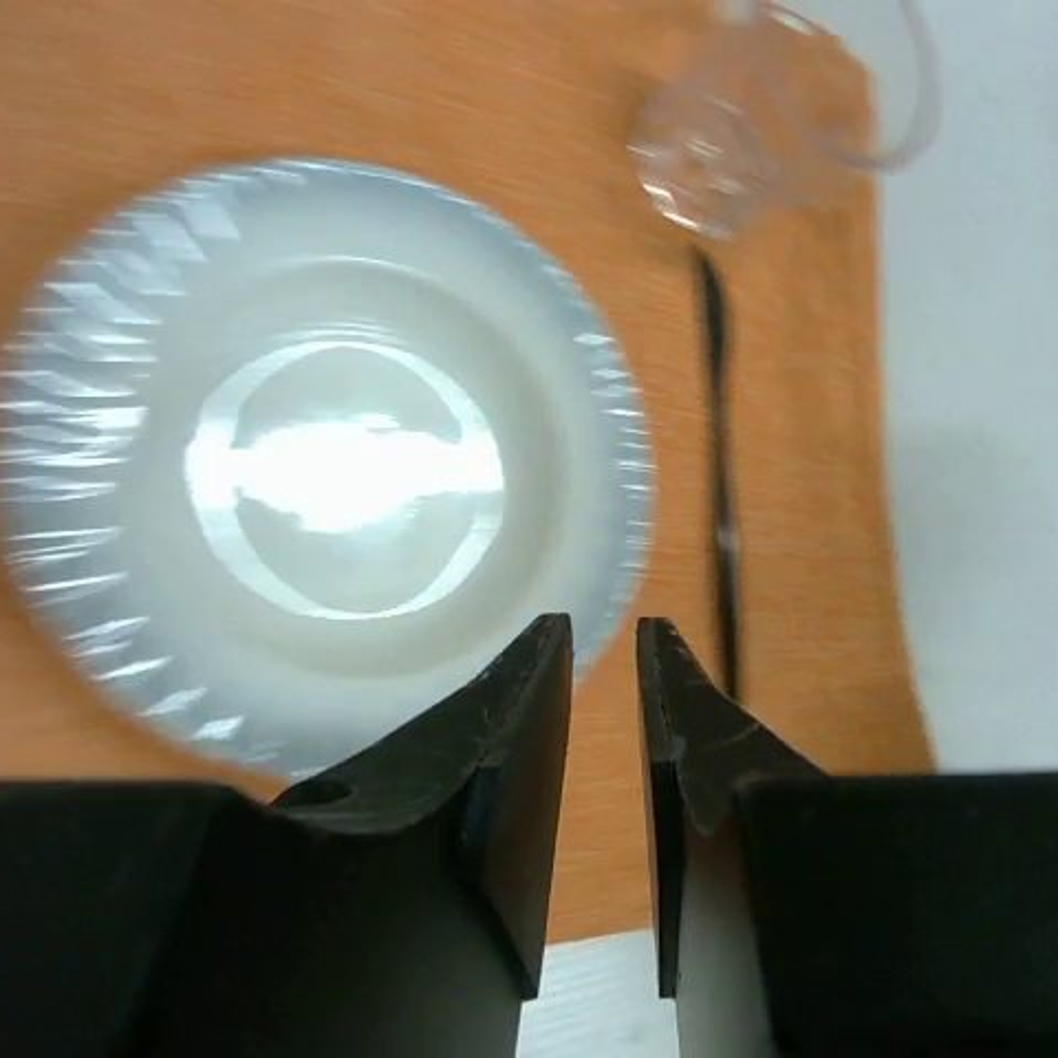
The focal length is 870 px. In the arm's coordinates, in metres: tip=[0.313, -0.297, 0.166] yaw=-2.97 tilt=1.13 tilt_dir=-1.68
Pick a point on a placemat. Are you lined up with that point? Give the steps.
Placemat: at (78, 104)
Spot straight below the gripper: (407, 656)
Error right in the picture ≈ -0.101 m
Error up in the picture ≈ 0.159 m
Picture right, in the arm's axes = (cos(yaw), sin(yaw)) = (cos(-2.97), sin(-2.97)) = (-0.985, -0.171)
Picture up, in the arm's axes = (-sin(yaw), cos(yaw)) = (0.171, -0.985)
Move = error right × picture right + error up × picture up = -0.101 × (-0.985, -0.171) + 0.159 × (0.171, -0.985) = (0.127, -0.139) m
Goal = tip + move = (0.313, -0.297) + (0.127, -0.139) = (0.440, -0.436) m
Distance to move = √(0.127² + (-0.139)²) = 0.188 m
Lined up (within 0.02 m)? 0.188 ≥ 0.02, so no
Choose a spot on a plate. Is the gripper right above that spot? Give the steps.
Plate: at (318, 435)
Spot straight below the gripper: (407, 656)
Error right in the picture ≈ -0.030 m
Error up in the picture ≈ 0.068 m
Picture right, in the arm's axes = (cos(yaw), sin(yaw)) = (cos(-2.97), sin(-2.97)) = (-0.985, -0.171)
Picture up, in the arm's axes = (-sin(yaw), cos(yaw)) = (0.171, -0.985)
Move = error right × picture right + error up × picture up = -0.030 × (-0.985, -0.171) + 0.068 × (0.171, -0.985) = (0.041, -0.062) m
Goal = tip + move = (0.313, -0.297) + (0.041, -0.062) = (0.354, -0.359) m
Distance to move = √(0.041² + (-0.062)²) = 0.074 m
Lined up (within 0.02 m)? 0.074 ≥ 0.02, so no
